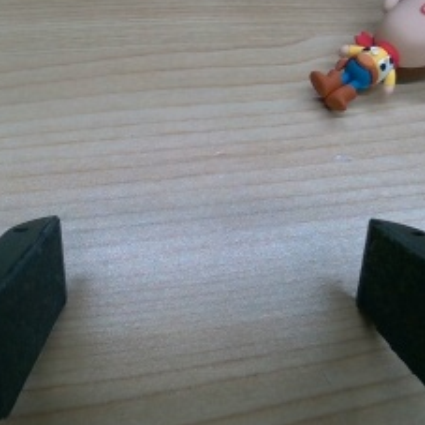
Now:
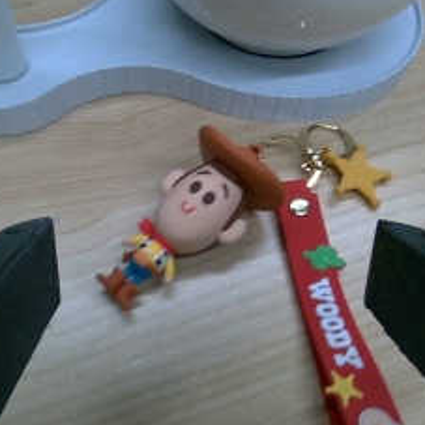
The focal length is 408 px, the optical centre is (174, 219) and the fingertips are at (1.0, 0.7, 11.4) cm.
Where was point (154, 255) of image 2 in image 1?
[380, 58]
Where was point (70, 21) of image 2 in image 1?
out of view
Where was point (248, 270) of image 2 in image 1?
out of view
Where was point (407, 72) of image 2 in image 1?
out of view
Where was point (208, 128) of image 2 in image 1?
out of view
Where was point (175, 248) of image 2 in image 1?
[400, 57]
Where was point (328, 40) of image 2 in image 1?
out of view
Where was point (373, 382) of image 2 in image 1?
out of view
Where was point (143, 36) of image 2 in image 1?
out of view
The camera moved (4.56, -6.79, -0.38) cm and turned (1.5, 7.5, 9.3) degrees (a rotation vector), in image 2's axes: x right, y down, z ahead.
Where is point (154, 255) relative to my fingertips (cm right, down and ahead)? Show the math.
Same point in image 1: (380, 58)
Lens distortion: small
Without the rotation = (380, 58) rotated by (-1.5, -7.5, -9.3) degrees = (290, 53)
Parallax in y = 53 - 255 = -202 px
Pixels from centre = 53 - 219 = -166 px
Depth = (focal length * move down - pixels from centre * move ahead) / parallax = (408 * (-6.79) - (-166) * (-0.38)) / (-202) = (-2770.32 - 63.08) / (-202) = -2833.4 / (-202) = 14.0 cm
Right of the camera = (x - centre x) * depth / focal length = (154 - 174) * 14.0 / 408 = -0.7 cm
Down from the camera = (y - centre y) * depth / focal length = (255 - 219) * 14.0 / 408 = 1.2 cm
Offset = (right, down, depth) - fingertips = (-0.7, 1.2, 14.0) - (1.0, 0.7, 11.4) = (-1.7, 0.5, 2.6) cm
Between the fingers? no
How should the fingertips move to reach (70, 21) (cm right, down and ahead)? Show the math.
Same point in image 1: out of view, so can't triangulate
Estimated depth ~ 20.3 cm
Right of the camera = (x - centre x) * depth / focal length = (70 - 174) * 20.3 / 408 = -5.2 cm
Down from the camera = (y - centre y) * depth / focal length = (21 - 219) * 20.3 / 408 = -9.9 cm
Offset = (right, down, depth) - fingertips = (-5.2, -9.9, 20.3) - (1.0, 0.7, 11.4) = (-6.2, -10.6, 8.9) cm
Between the fingers? no
